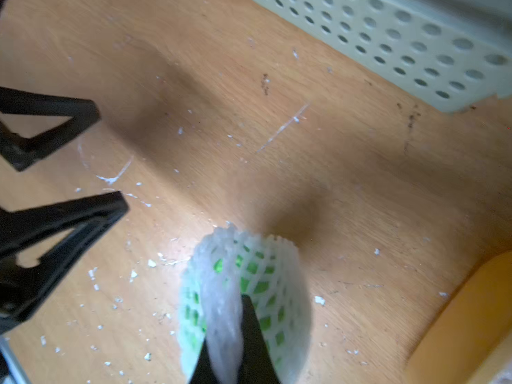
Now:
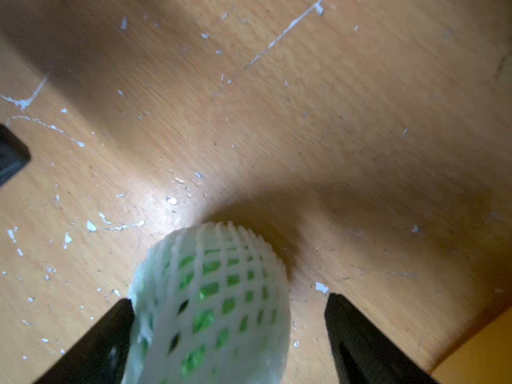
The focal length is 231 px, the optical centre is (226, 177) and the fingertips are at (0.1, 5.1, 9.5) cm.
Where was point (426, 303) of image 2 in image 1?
[394, 306]
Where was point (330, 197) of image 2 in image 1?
[317, 233]
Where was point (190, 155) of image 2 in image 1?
[222, 209]
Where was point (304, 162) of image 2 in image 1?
[297, 210]
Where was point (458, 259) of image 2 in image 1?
[409, 271]
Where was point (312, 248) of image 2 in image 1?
[309, 270]
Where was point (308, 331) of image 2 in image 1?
[315, 337]
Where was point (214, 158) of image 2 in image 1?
[238, 210]
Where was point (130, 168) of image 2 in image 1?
[181, 219]
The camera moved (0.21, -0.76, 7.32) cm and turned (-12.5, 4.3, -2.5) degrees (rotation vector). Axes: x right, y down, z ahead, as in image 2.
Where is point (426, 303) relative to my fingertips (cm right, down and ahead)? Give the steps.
Match in image 1: (394, 306)
Lens distortion: small
With the camera's turn undone = (394, 306) rotated by (12.5, -4.3, 2.5) degrees = (352, 248)
Shift in x = 352 − 426 = -74 px
Pixels from centre = 352 − 226 = 126 px
Depth = (focal length × move right − pixels from centre × move ahead) / shift = (231 × 0.21 − 126 × 7.32) / (-74) = (48.51 − 922.32) / (-74) = -873.81 / (-74) = 11.8 cm
Right of the camera ≈ 10.3 cm
Down from the camera ≈ 6.0 cm
Offset = (right, down, depth) − fingertips = (10.3, 6.0, 11.8) − (0.1, 5.1, 9.5) = (10.2, 0.9, 2.3) cm
Is that point where the fingertips would close? no
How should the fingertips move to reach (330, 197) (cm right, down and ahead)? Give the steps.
Match in image 1: (317, 233)
Lens distortion: small
With the camera's turn undone = (317, 233) rotated by (12.5, -4.3, 2.5) degrees = (294, 184)
Shift in x = 294 − 330 = -36 px
Pixels from centre = 294 − 226 = 68 px
Depth = (focal length × move right − pixels from centre × move ahead) / shift = (231 × 0.21 − 68 × 7.32) / (-36) = (48.51 − 497.76) / (-36) = -449.25 / (-36) = 12.5 cm
Right of the camera = (x − centre x) × depth / focal length = (330 − 226) × 12.5 / 231 = 5.6 cm
Down from the camera = (y − centre y) × depth / focal length = (197 − 177) × 12.5 / 231 = 1.1 cm
Offset = (right, down, depth) − fingertips = (5.6, 1.1, 12.5) − (0.1, 5.1, 9.5) = (5.5, -4.0, 3.0) cm
Is that point where the fingertips would close? no
